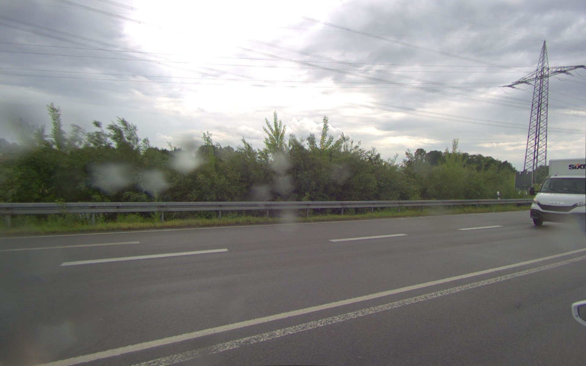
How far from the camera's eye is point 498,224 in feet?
39.8

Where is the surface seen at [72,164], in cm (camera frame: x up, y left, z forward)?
(81, 916, 1235)

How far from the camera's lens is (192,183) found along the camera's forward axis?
1534 cm

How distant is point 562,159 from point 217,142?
722 inches

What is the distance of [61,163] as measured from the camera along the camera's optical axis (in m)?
12.5

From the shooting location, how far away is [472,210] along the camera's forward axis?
18758mm

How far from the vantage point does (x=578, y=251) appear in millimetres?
7145

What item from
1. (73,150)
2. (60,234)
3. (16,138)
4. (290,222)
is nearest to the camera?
(60,234)

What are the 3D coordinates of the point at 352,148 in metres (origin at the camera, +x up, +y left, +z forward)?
(2.48, -4.05, 21.35)

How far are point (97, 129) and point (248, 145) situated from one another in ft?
24.6

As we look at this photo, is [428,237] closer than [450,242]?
No

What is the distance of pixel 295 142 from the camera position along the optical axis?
1823cm

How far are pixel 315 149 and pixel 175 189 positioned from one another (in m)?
8.24

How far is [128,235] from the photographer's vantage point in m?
8.14

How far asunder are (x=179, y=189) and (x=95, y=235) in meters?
7.55

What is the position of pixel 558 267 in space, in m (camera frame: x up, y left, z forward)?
(-1.56, -5.20, 5.94)

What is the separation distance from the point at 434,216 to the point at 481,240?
6.82 metres

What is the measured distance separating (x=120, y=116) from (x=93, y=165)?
2.83 meters

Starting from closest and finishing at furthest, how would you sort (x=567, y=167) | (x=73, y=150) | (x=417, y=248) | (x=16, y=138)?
1. (x=417, y=248)
2. (x=73, y=150)
3. (x=16, y=138)
4. (x=567, y=167)

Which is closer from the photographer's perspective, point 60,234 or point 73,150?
point 60,234

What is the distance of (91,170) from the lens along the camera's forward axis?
1342 centimetres

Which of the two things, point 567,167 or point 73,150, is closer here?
point 73,150

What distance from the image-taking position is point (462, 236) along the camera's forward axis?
9.13 meters
